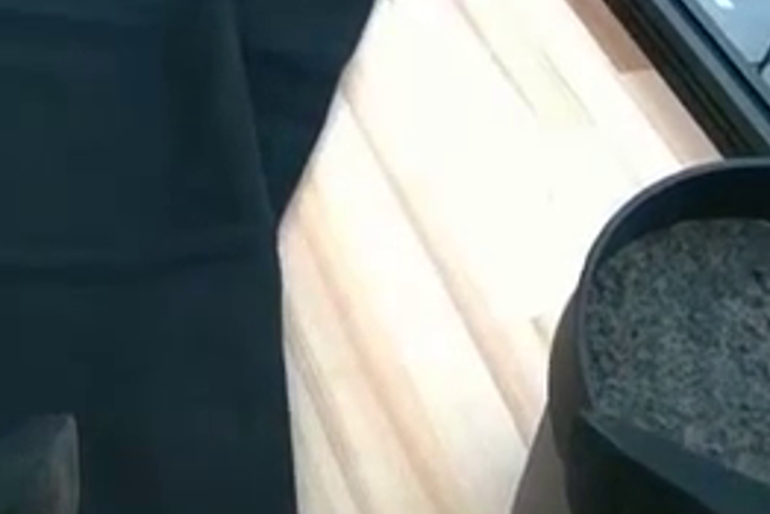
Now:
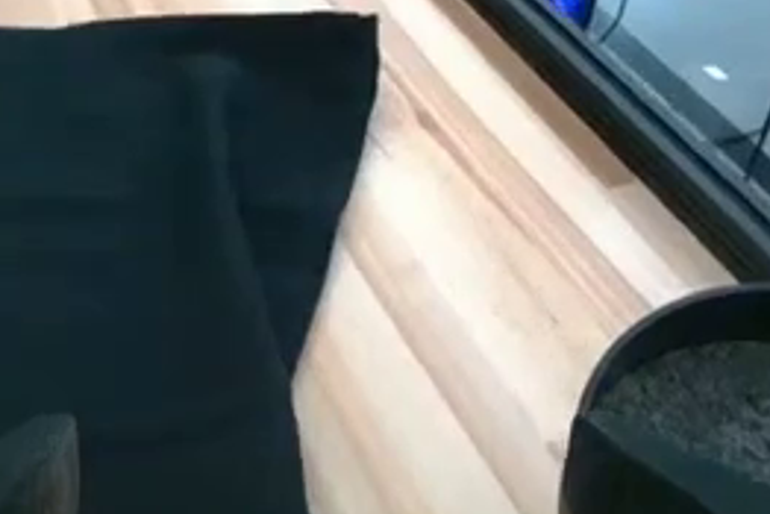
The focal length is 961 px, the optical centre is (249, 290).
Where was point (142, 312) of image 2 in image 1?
[128, 141]
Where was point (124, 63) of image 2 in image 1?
out of view
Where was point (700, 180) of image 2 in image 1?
[717, 74]
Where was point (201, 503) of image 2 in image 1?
[173, 337]
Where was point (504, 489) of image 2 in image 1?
[481, 357]
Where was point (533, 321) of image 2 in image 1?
[529, 196]
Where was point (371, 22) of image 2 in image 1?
out of view
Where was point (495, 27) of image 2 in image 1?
out of view
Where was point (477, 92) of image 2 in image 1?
out of view
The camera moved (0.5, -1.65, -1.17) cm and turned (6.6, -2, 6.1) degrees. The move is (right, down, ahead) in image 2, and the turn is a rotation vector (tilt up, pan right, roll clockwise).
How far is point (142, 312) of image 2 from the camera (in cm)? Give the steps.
In image 1: (128, 141)
Lens distortion: small
Without the rotation = (128, 141) rotated by (-6.6, 2, -6.1) degrees = (154, 265)
Disparity in y = 265 - 312 = -47 px
Pixels from centre = 265 - 290 = -25 px
Depth = (focal length * move down - pixels from centre * move ahead) / disparity = (961 * (-1.65) - (-25) * (-1.17)) / (-47) = (-1585.65 - 29.25) / (-47) = -1614.9 / (-47) = 34.4 cm
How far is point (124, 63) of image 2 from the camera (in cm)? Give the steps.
In image 1: out of view, so can't triangulate
Depth ≈ 43.7 cm
